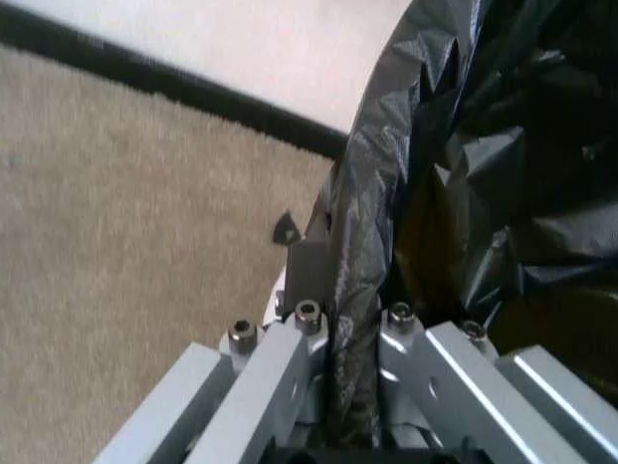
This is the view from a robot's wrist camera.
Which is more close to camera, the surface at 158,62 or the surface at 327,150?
surface at 158,62
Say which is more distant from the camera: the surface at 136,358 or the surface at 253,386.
surface at 136,358
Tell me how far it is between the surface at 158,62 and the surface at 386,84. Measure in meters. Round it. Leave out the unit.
0.47
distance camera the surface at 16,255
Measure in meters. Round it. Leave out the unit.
0.36
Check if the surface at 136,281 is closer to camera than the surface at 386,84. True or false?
false
